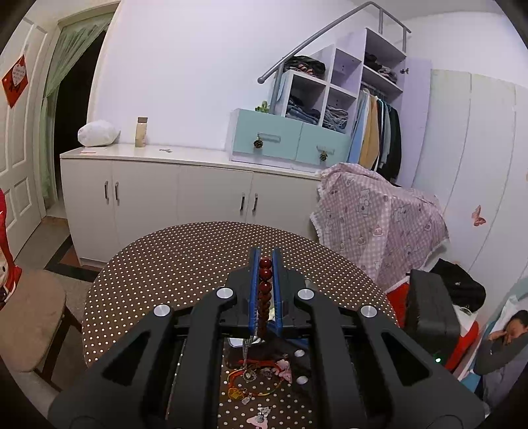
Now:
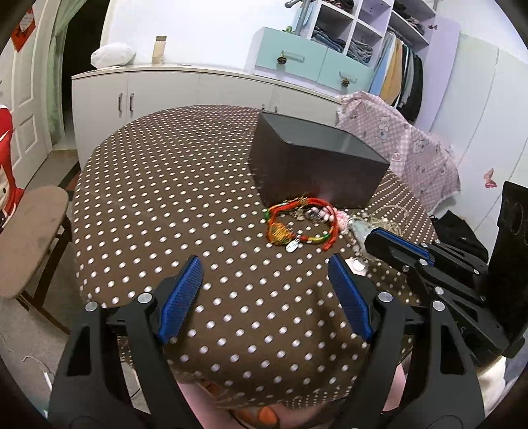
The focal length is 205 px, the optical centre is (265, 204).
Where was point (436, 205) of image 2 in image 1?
[425, 259]
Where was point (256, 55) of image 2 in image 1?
[233, 140]
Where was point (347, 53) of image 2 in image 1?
[323, 124]
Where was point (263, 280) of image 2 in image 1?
[225, 423]
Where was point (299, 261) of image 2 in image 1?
[251, 409]
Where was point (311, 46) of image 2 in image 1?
[286, 124]
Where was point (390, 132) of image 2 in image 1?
[370, 206]
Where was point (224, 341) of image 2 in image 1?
out of view
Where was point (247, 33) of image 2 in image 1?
[224, 112]
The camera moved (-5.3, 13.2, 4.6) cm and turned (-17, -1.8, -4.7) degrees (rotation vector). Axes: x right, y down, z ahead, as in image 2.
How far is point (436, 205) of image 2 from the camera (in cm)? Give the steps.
Match in image 1: (425, 259)
Lens distortion: too large to triangulate
Depth by eye ≈ 92.5 cm
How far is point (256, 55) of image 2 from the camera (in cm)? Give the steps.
Match in image 1: (233, 140)
Lens distortion: too large to triangulate
Depth by eye ≈ 85.5 cm
